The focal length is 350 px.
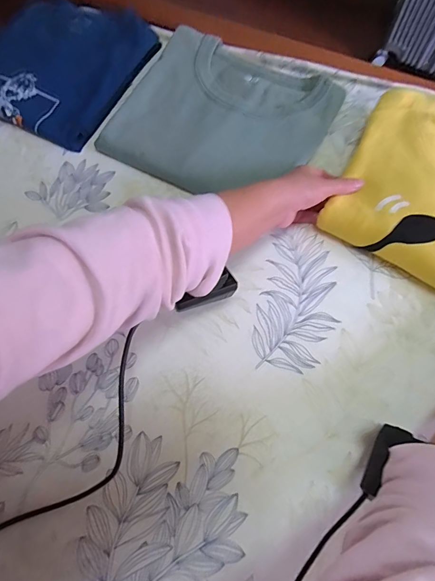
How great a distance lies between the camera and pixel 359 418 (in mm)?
366

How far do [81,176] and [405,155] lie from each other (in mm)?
436

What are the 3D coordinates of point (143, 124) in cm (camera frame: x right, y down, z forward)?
(-10.6, -23.6, 49.1)

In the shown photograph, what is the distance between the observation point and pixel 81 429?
370 mm

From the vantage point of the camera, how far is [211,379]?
382 millimetres

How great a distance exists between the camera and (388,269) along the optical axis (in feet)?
1.410

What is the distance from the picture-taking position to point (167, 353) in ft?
1.292

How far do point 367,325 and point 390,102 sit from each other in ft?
0.988

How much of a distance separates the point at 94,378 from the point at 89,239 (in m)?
0.209

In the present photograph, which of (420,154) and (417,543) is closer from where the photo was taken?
(417,543)

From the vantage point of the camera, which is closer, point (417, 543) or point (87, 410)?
point (417, 543)

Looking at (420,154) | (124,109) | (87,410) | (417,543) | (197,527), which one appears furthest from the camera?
(124,109)

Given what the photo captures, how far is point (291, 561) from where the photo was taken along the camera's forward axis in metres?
0.323

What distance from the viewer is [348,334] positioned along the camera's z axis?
400 mm

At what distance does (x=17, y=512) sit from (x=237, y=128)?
0.527 meters

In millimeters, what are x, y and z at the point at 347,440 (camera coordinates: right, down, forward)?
(135, 156, 360)

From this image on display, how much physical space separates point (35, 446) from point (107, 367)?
106 millimetres

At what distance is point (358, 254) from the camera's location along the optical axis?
0.435 metres

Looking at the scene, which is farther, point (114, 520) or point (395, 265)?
point (395, 265)

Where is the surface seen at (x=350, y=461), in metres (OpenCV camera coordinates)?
(0.136, 0.175, 0.353)

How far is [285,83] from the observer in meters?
0.533

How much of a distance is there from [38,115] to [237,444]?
53.9cm

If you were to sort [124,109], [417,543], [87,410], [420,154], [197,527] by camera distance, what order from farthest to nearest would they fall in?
[124,109] → [420,154] → [87,410] → [197,527] → [417,543]
